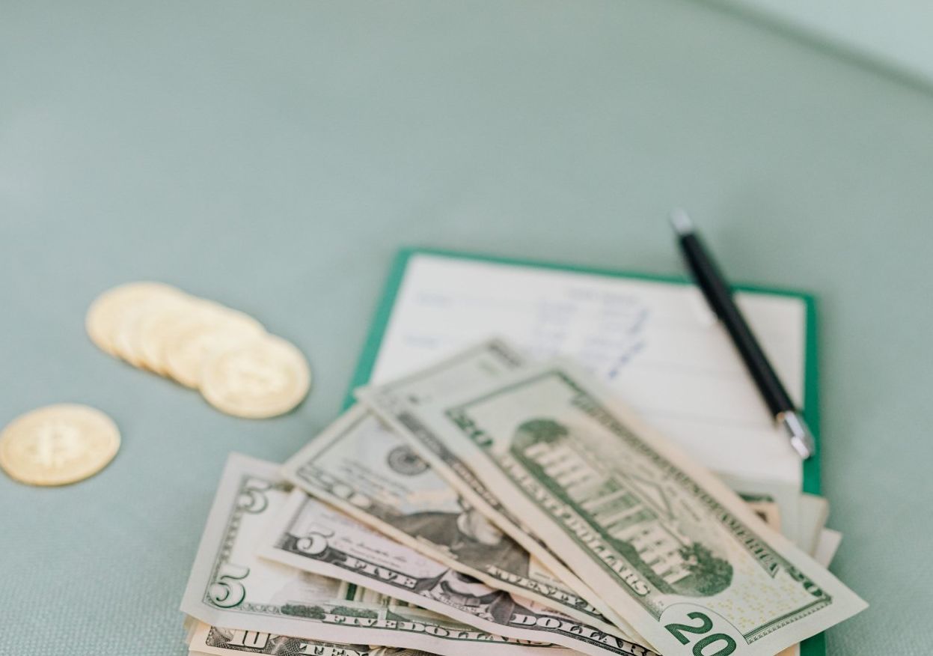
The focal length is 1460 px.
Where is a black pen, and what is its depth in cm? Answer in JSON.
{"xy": [741, 335], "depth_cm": 52.7}
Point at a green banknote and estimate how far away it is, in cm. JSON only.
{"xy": [422, 510], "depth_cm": 47.5}
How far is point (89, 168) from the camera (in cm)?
62.5
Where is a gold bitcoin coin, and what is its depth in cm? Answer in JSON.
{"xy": [256, 377], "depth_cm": 52.2}
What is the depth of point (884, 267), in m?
0.567
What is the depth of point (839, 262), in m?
0.570
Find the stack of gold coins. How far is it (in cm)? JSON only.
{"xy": [200, 347], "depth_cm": 53.1}
